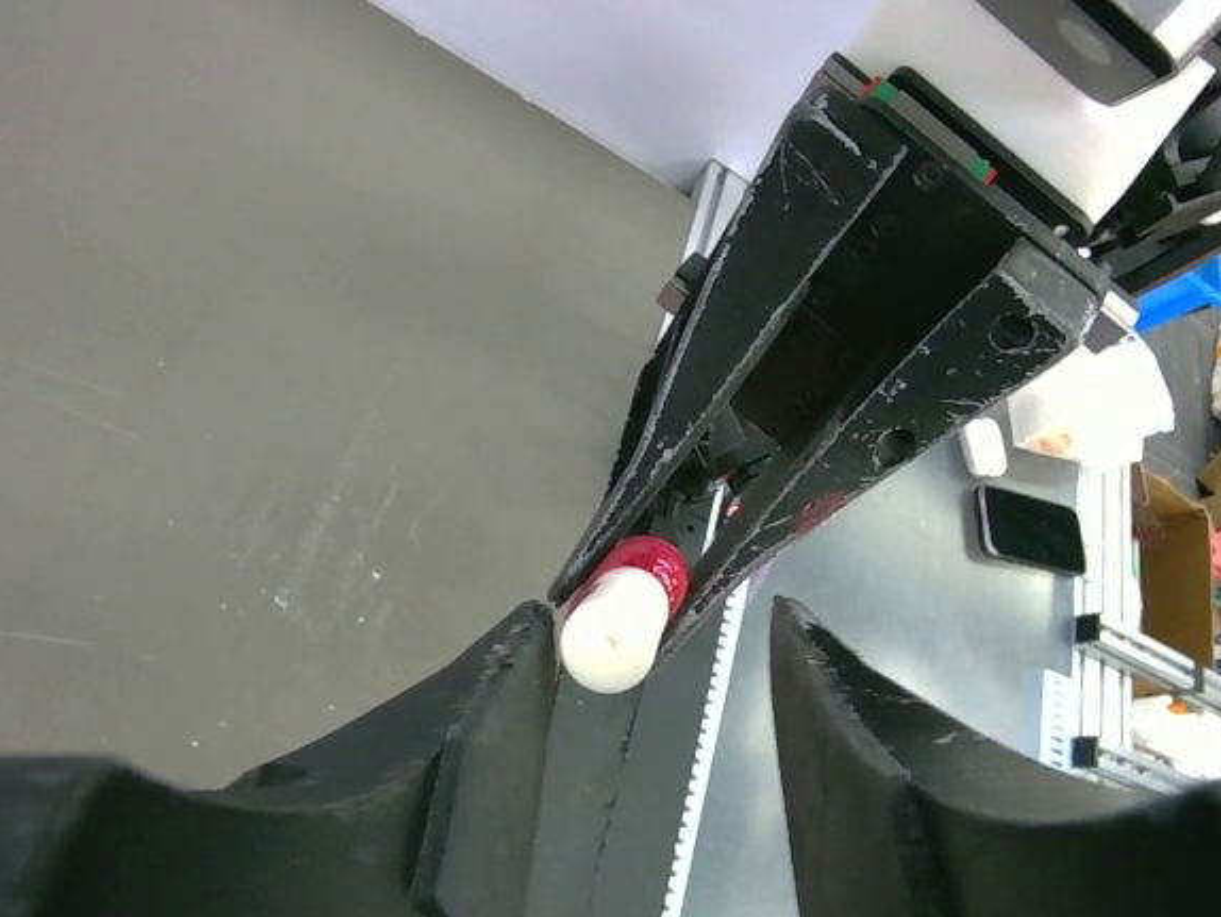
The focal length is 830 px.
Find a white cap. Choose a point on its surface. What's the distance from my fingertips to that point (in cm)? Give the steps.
Where the fingertips would meet: at (658, 619), depth ≈ 14.9 cm
White cap: at (615, 626), depth ≈ 12.8 cm
Ahead = object depth - fingertip depth = 12.8 - 14.9 = -2.1 cm
Right of the fingertips ≈ -0.7 cm
Down from the fingertips ≈ -0.1 cm
Distance = sqrt(ahead^2 + right^2 + down^2) = sqrt((-2.1)^2 + (-0.7)^2 + (-0.1)^2) = 2.2 cm
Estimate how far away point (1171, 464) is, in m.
2.380
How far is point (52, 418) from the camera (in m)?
0.468
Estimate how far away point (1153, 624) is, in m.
1.586
